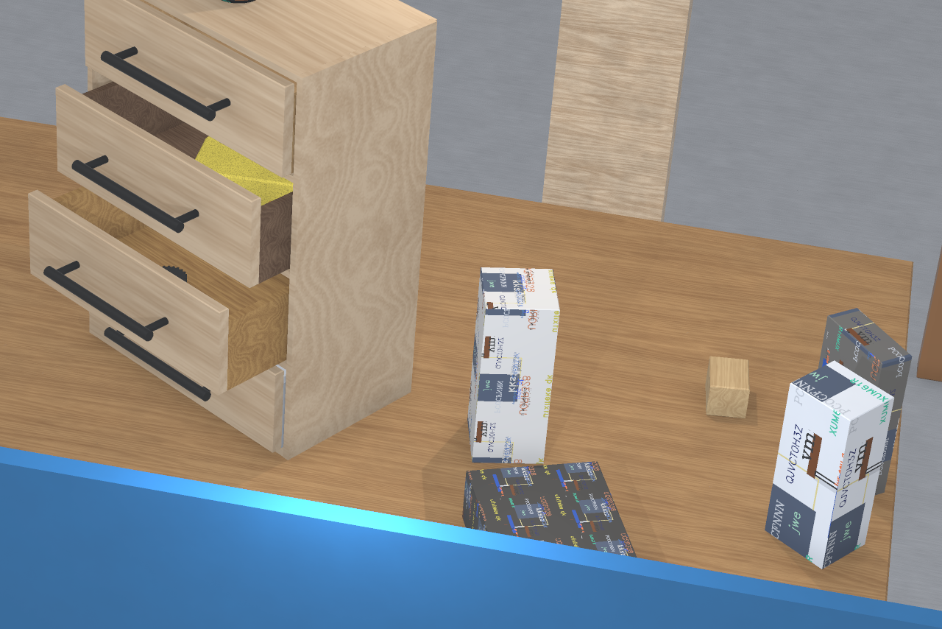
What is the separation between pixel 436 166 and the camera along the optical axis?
4.917 meters

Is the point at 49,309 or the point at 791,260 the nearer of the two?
the point at 49,309

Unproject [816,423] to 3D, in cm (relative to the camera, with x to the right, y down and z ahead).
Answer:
(33.1, 10.5, 241.7)

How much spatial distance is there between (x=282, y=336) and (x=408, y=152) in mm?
220

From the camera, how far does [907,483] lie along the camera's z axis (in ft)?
13.669

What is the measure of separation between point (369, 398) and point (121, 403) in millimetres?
258

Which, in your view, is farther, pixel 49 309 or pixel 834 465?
pixel 49 309

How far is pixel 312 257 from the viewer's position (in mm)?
2452

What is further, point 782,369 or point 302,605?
point 782,369

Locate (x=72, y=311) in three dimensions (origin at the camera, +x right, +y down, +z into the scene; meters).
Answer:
(-0.437, -0.003, 2.762)

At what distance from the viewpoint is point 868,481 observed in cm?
246.2

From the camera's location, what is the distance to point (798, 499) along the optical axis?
247.3cm

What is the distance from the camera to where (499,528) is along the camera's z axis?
240.5 cm

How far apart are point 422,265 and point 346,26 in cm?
52.7

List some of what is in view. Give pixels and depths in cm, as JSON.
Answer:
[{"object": "block", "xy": [727, 387], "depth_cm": 266.4}]

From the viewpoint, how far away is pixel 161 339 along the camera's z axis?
248.4 cm

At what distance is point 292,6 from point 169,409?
1.507 feet

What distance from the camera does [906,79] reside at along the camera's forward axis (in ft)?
17.583
